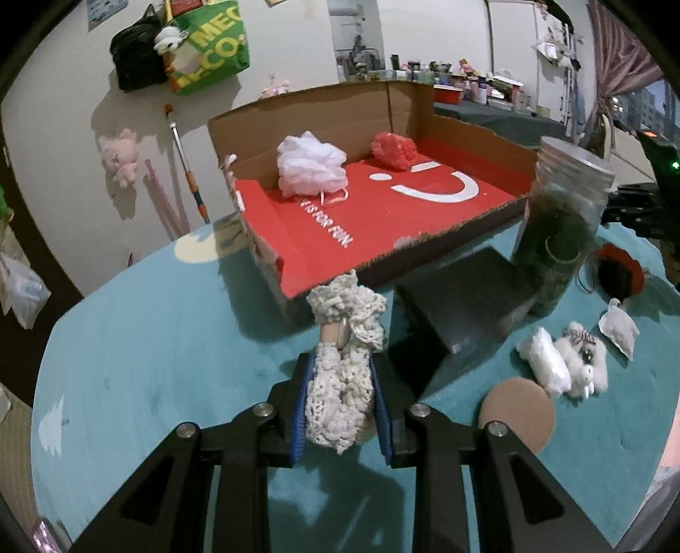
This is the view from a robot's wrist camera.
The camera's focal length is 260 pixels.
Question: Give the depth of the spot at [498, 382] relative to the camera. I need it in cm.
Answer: approximately 13.7 centimeters

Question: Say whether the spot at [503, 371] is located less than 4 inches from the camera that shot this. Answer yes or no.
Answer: no

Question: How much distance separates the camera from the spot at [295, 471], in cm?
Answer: approximately 11.8 centimeters

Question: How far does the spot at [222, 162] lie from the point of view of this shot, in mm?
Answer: approximately 272 millimeters

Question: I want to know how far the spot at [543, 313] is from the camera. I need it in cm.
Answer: approximately 15.9 centimeters

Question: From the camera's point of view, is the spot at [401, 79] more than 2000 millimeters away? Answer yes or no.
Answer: no

